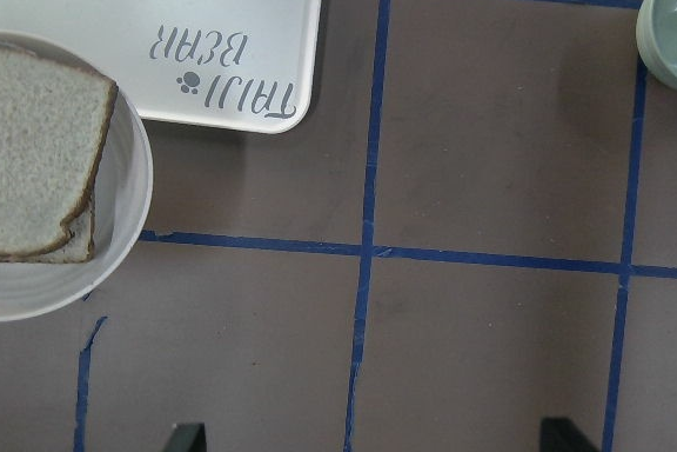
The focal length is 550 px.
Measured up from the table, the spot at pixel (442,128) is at 0mm.
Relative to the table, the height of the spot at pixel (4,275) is 95mm.
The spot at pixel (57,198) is 137mm above the table.
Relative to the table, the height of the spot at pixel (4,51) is 140mm.
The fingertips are 334mm off the table.
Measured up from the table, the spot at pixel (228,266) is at 0mm.
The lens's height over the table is 491mm.
